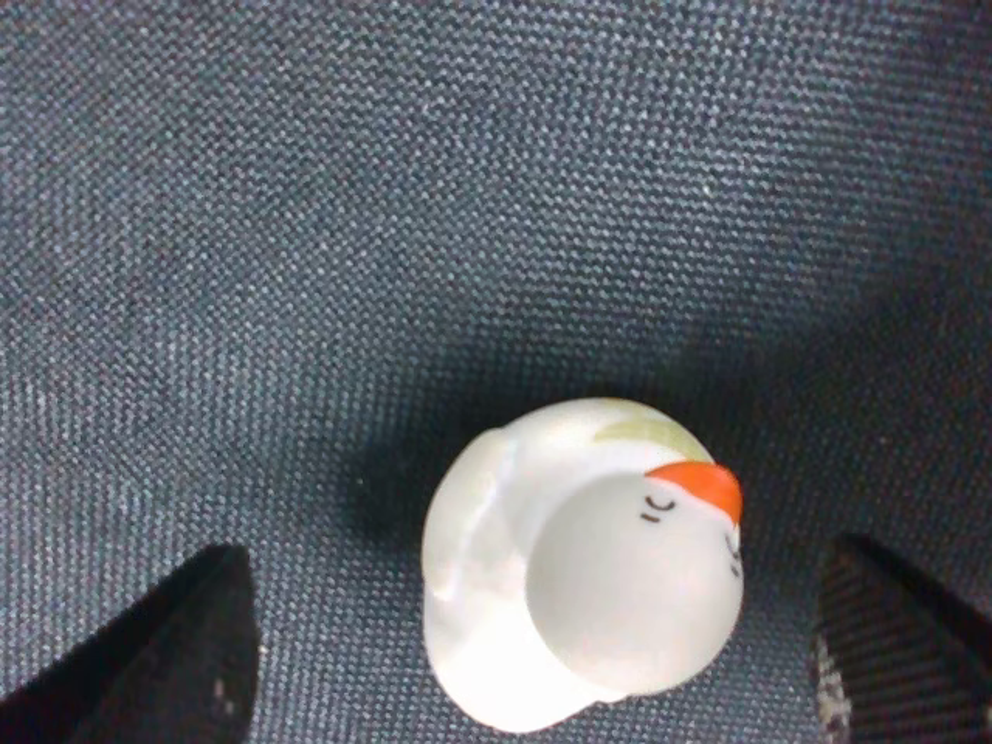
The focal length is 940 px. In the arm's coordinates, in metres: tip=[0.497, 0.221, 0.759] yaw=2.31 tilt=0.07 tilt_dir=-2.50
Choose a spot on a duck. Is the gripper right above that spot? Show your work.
Duck: pixel (582, 575)
Going straight down, the gripper lands at: (530, 606)
Offset right in the image: about 0.006 m
Offset up in the image: about 0.008 m
Image right, in the arm's axes = (cos(yaw), sin(yaw)) = (cos(2.31), sin(2.31)) = (-0.674, 0.739)
Image up, in the arm's axes = (-sin(yaw), cos(yaw)) = (-0.739, -0.674)
Move = offset right * image right + offset up * image up = 0.006 * (-0.674, 0.739) + 0.008 * (-0.739, -0.674) = (-0.010, -0.001) m
Goal = tip + move = (0.497, 0.221) + (-0.010, -0.001) = (0.487, 0.220) m
Length of the move = sqrt((-0.010)^2 + (-0.001)^2) = 0.010 m
Lined up (within 0.02 m)? 0.010 < 0.02, so yes
